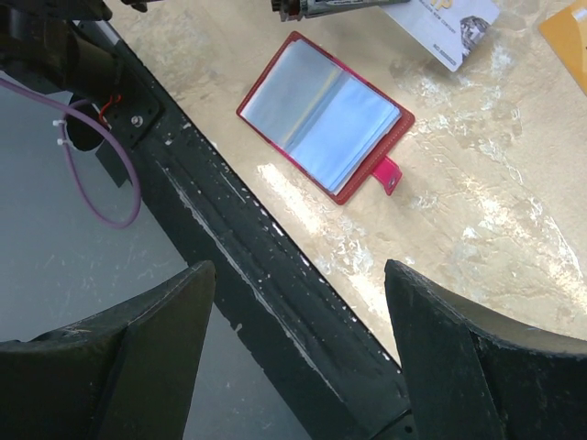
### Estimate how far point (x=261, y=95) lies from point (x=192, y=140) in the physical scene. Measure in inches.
About 4.0 in.

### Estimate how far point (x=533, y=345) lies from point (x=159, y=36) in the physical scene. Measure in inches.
About 19.7 in.

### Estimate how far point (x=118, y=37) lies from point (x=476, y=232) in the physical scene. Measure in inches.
About 19.2 in.

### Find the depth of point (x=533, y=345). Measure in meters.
About 0.062 m.

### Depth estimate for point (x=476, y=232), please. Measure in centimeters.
About 29.7 cm.

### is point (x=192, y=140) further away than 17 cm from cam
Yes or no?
Yes.

